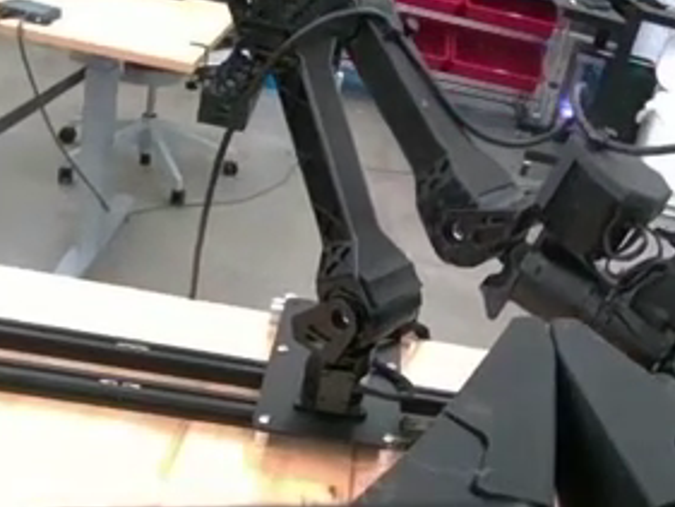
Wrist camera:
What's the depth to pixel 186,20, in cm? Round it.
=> around 221 cm
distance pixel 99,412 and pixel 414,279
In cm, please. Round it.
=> around 28 cm
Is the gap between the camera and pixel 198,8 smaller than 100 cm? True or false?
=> false
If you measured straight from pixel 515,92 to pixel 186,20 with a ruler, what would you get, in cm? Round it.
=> around 243 cm
